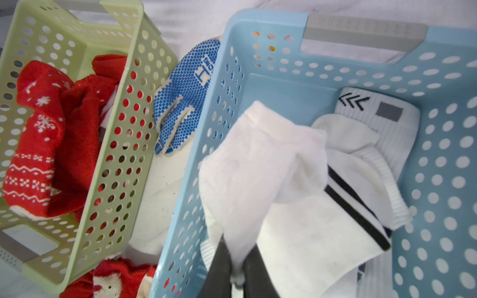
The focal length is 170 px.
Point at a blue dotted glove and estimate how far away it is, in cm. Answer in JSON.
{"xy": [179, 97], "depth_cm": 23.5}
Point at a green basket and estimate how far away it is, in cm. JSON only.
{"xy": [50, 37], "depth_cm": 25.4}
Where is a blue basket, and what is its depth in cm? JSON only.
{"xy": [297, 88], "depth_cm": 20.7}
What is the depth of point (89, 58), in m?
0.294
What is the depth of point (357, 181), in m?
0.151
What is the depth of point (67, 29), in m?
0.264
